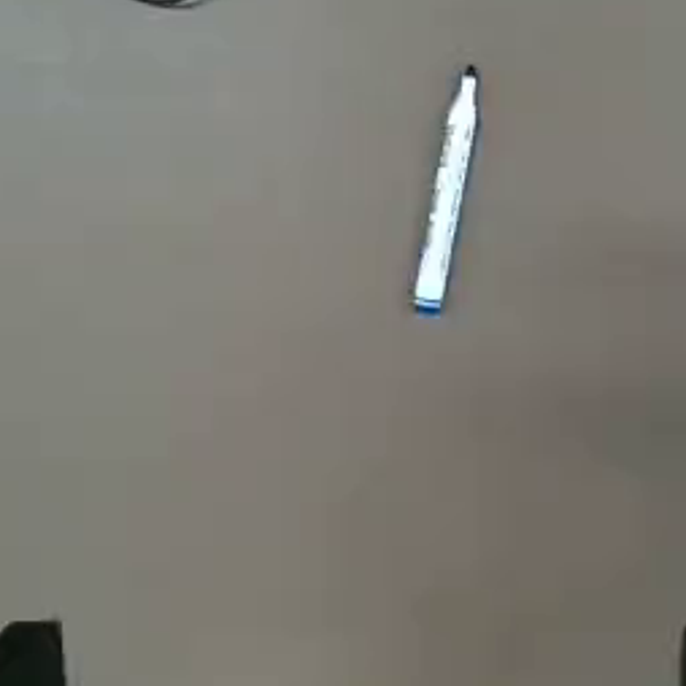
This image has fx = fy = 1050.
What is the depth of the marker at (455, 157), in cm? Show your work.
Real size ≈ 13.7 cm
Endpoints: (425, 315), (473, 69)
Size in the image = √((473 − 425)² + (315 − 69)²) = 251 px
Distance = focal length × real size ÷ size in the image = 1050 × 13.7 ÷ 251 = 57.3 cm
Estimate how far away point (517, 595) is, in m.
0.616
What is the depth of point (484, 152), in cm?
57.8
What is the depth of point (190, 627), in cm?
61.6
